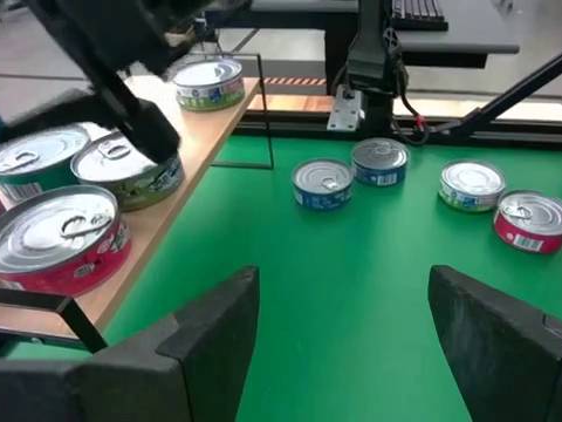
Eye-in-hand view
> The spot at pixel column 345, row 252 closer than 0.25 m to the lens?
No
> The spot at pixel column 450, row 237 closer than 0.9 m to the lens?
Yes
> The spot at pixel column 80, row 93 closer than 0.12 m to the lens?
No
